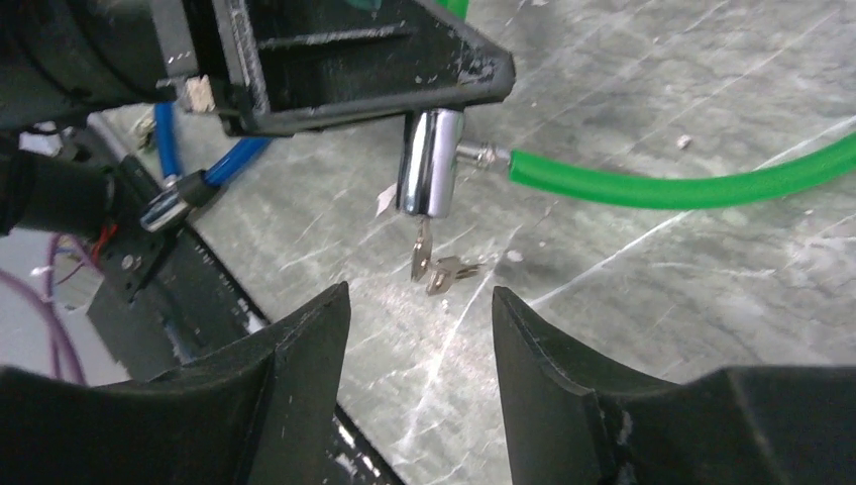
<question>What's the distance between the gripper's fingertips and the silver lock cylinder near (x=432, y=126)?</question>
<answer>5.8 centimetres</answer>
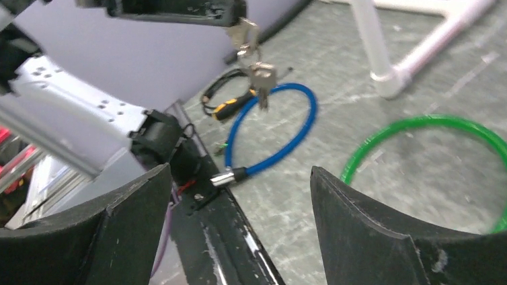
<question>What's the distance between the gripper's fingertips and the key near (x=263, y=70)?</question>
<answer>6.1 centimetres</answer>
